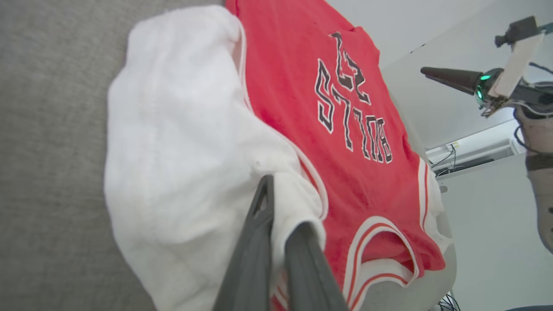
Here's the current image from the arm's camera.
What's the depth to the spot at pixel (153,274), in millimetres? 77
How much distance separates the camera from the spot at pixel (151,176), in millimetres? 80
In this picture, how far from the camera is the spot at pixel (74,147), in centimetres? 7.7
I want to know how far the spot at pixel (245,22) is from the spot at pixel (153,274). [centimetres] 15.7
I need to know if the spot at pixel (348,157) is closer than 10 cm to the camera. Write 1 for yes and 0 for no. 0
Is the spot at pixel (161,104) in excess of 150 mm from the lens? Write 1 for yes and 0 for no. 0
